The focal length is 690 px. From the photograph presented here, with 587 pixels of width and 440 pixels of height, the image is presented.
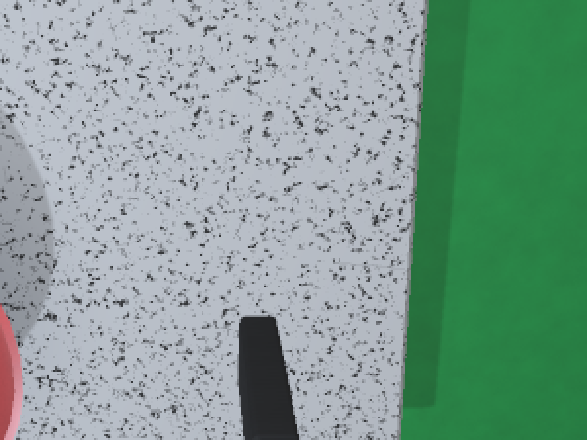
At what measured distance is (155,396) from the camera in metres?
0.28

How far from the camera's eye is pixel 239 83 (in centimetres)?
22.8

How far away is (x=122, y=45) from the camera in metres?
0.22

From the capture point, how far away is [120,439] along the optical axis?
290 mm

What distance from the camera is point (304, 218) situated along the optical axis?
0.25m

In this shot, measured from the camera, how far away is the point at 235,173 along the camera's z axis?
24.3 centimetres

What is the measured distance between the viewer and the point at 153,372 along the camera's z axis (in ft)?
0.91

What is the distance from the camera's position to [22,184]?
0.765 feet

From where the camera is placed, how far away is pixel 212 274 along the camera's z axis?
26.0 cm
